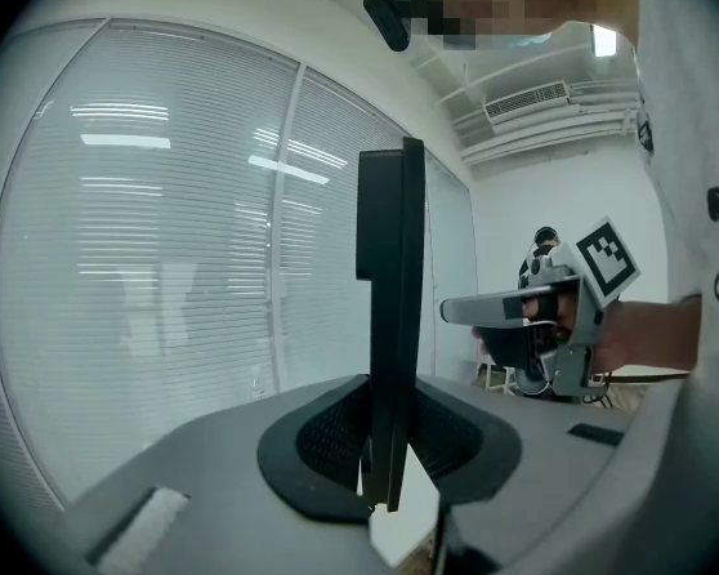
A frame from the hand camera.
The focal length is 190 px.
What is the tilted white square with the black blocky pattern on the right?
It is a printed fiducial marker, the kind of coded tag used for visual tracking.
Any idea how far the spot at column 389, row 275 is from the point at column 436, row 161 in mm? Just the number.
1930
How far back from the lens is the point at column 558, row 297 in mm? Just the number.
121
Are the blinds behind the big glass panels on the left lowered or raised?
The blinds are lowered, covering the glass panels.
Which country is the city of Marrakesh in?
Marrakesh is in Morocco.
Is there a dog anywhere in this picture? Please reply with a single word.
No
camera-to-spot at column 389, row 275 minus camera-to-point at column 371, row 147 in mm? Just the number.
-913
